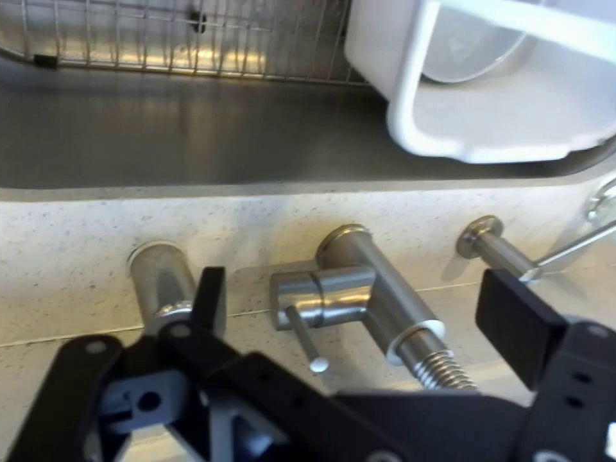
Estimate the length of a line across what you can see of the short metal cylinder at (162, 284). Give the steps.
Real size ≈ 4.1 cm
Opposite edges: (135, 292), (193, 277)
Size in pixels = √((193 - 135)² + (292 - 277)²) = 60 px
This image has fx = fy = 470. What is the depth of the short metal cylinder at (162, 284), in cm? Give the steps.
Depth = focal length × real size / size in pixels = 470 × 4.1 / 60 = 32.1 cm
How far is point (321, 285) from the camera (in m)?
0.352
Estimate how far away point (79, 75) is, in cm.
46.8
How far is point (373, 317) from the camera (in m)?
0.359
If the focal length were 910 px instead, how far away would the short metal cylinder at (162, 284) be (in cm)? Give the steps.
Depth = focal length × real size / size in pixels = 910 × 4.1 / 60 = 62.2 cm
